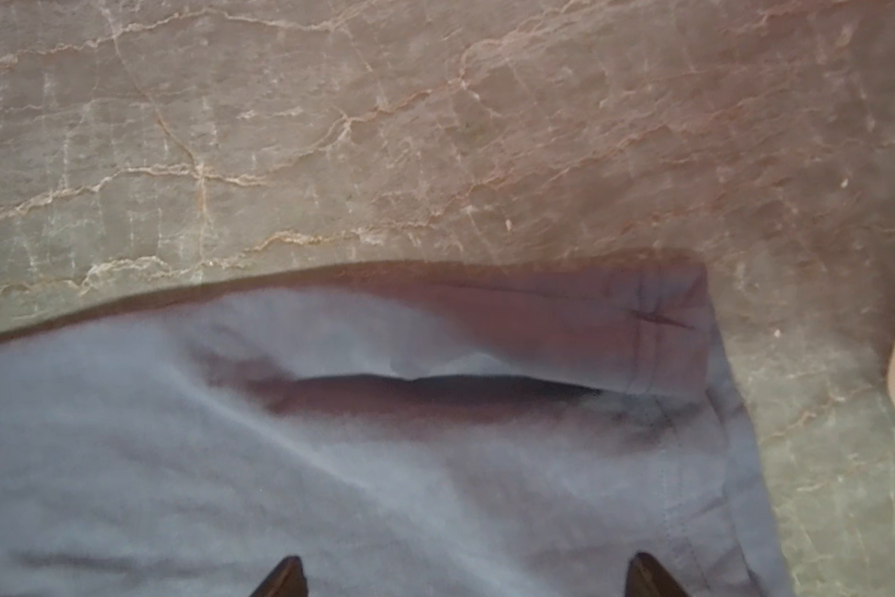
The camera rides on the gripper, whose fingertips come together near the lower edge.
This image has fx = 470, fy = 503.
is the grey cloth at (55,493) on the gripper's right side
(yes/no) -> no
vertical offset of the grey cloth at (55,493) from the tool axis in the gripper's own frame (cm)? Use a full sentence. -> The gripper's vertical error to the grey cloth at (55,493), expressed in its own frame, is 6.4 cm down.
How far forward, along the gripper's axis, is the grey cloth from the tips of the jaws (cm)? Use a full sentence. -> Only counting the approach direction, the grey cloth is forward of the fingertip plane by 8.7 cm.
